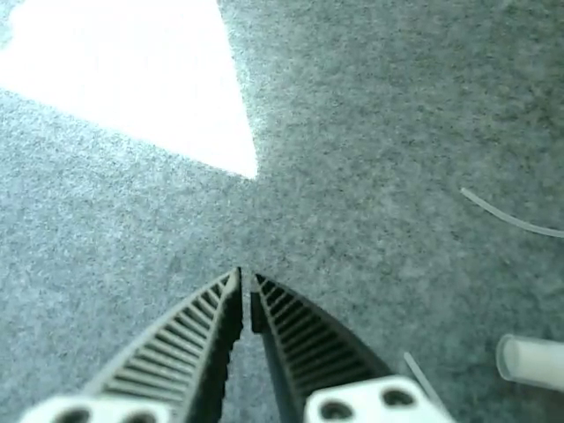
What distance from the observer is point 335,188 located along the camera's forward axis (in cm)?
20.9

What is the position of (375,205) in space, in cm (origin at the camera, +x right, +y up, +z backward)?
(4.8, 0.5, -20.2)

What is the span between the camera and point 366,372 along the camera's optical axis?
83mm

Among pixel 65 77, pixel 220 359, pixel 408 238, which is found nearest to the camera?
pixel 220 359

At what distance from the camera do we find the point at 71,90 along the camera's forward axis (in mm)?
269

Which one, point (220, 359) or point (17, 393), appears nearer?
point (220, 359)

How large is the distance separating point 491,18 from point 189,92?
185mm

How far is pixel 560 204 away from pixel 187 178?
7.46 inches

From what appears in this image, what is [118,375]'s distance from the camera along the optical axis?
0.276ft

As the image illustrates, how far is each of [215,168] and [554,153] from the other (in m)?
0.175

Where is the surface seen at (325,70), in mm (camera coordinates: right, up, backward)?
(26, 87, -239)

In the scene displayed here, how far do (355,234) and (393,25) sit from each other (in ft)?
0.447

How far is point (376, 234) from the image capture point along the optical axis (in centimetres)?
19.6

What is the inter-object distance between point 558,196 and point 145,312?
20.8 centimetres

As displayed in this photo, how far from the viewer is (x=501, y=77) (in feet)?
0.711

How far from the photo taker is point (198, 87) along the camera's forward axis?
0.823 ft

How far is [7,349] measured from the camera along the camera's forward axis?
0.682 ft

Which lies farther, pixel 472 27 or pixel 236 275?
pixel 472 27

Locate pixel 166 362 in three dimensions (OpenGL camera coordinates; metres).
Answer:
(-0.025, -0.032, -0.088)

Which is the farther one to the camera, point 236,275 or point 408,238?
point 408,238

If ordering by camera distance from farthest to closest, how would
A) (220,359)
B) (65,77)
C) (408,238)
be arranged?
(65,77) → (408,238) → (220,359)

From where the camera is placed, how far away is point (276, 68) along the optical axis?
246mm

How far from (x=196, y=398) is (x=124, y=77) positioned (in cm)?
24.2
